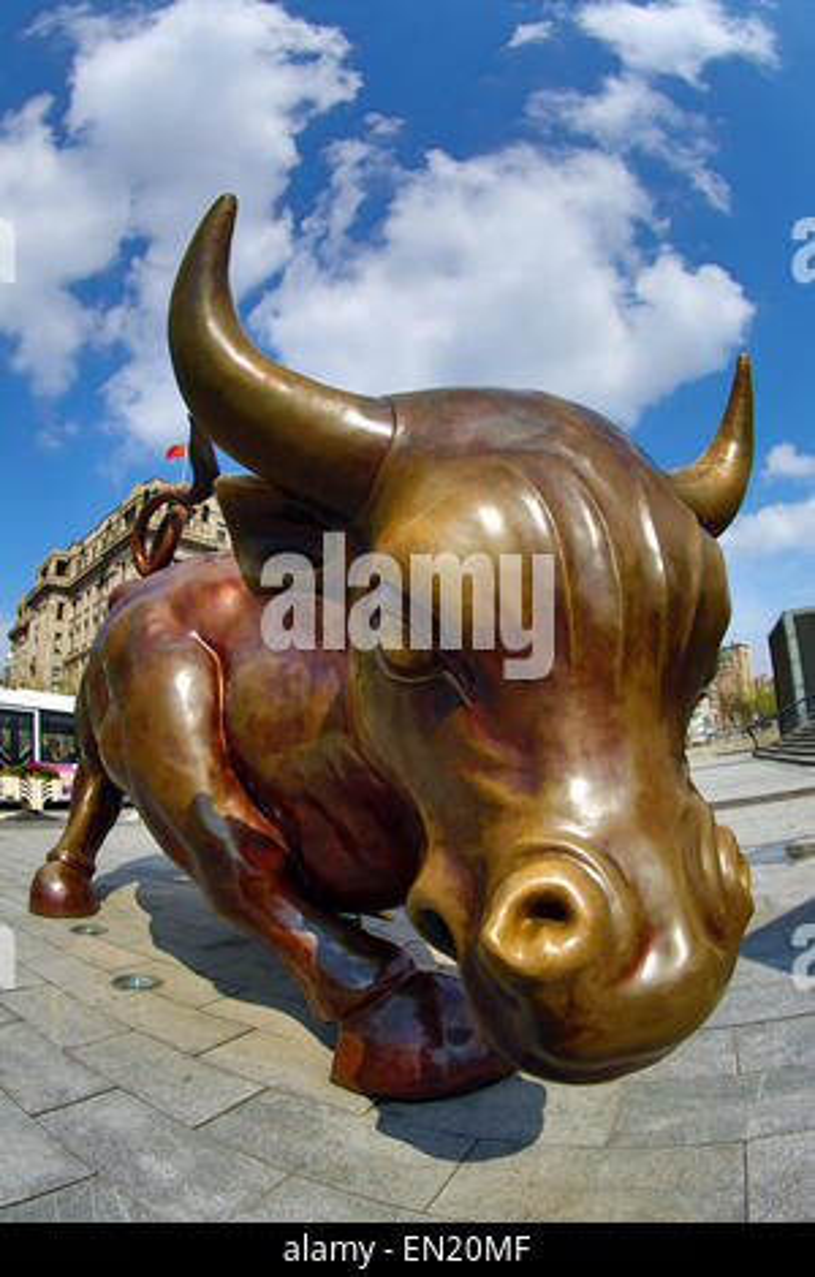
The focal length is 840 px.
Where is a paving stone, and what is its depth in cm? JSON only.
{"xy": [596, 1185], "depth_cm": 141.7}
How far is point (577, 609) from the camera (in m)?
1.39
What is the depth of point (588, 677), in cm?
137.8
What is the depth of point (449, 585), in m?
1.43
